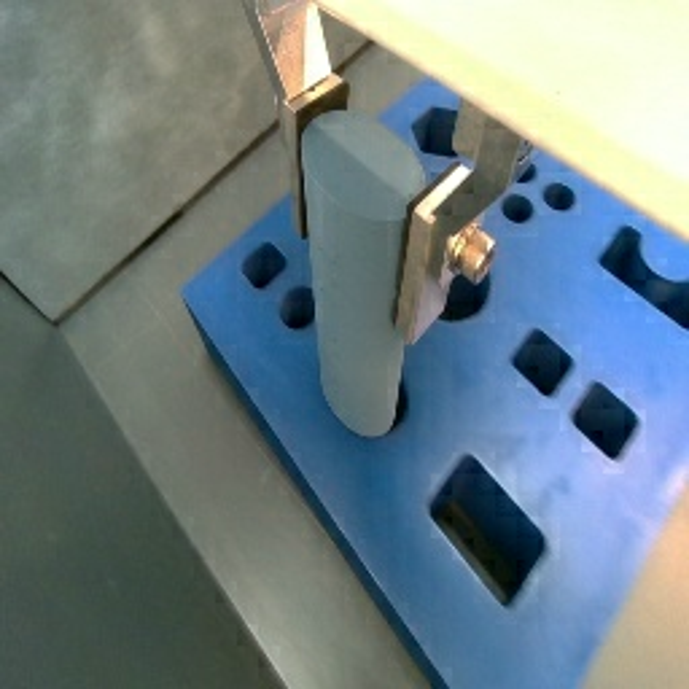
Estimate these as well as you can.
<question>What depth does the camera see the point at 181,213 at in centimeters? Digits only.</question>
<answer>34.1</answer>
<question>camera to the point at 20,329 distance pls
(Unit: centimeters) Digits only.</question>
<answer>25.2</answer>
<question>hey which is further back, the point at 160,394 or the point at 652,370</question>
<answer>point at 160,394</answer>
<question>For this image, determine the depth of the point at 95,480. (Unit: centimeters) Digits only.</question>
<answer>20.3</answer>
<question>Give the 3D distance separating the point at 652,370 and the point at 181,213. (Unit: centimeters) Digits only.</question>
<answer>32.3</answer>
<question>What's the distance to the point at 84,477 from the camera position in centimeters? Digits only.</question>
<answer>19.7</answer>
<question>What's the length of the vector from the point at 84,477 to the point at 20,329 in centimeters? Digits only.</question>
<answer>10.6</answer>
